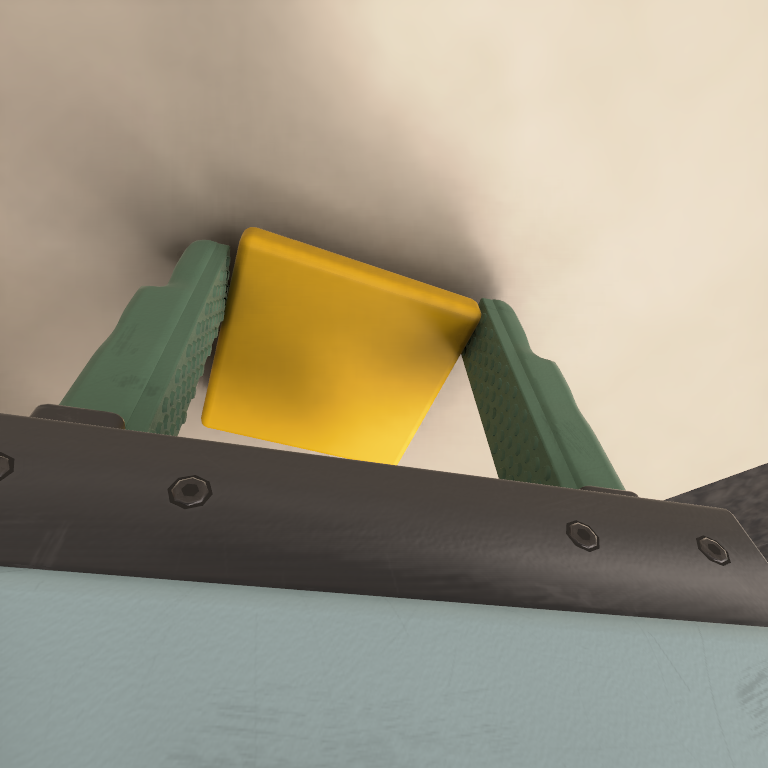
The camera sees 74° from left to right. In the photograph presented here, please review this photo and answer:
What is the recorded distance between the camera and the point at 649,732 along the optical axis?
0.049 m

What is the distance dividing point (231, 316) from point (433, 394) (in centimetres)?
6.6

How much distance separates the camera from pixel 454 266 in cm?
15.4

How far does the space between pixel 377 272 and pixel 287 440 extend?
0.066m

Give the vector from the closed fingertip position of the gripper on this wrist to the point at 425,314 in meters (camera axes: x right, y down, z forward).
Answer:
(0.020, 0.005, -0.008)

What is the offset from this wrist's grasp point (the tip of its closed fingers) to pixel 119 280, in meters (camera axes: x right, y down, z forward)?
(-0.070, -0.006, 0.000)

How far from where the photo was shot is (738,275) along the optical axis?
0.161m

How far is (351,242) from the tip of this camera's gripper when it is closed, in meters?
0.017

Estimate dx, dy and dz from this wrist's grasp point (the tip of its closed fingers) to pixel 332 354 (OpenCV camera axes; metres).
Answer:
(-0.007, 0.016, -0.001)

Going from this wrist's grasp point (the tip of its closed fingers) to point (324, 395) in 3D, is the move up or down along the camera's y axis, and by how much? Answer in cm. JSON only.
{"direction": "down", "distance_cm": 2.8}

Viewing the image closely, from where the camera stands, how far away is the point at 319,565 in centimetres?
5.5

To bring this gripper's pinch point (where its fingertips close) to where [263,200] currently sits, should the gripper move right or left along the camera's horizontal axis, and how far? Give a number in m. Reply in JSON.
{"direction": "left", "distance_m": 0.024}

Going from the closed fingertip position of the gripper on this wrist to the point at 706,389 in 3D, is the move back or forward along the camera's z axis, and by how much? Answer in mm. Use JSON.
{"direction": "forward", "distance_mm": 40}

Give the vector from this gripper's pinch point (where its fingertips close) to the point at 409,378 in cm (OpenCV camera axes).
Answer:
(1.7, 2.3, 0.6)

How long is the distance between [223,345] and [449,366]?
0.221 ft

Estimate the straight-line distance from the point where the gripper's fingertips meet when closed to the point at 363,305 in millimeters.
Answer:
11

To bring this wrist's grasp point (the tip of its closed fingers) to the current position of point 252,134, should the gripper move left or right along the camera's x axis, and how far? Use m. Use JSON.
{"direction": "left", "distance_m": 0.025}

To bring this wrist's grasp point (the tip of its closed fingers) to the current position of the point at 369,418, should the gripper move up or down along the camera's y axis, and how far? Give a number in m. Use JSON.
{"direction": "down", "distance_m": 0.036}

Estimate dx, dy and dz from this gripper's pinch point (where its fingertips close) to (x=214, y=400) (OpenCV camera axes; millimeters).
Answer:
(-44, 30, 8)

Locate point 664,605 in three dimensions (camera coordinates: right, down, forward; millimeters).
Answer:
(34, 27, 62)
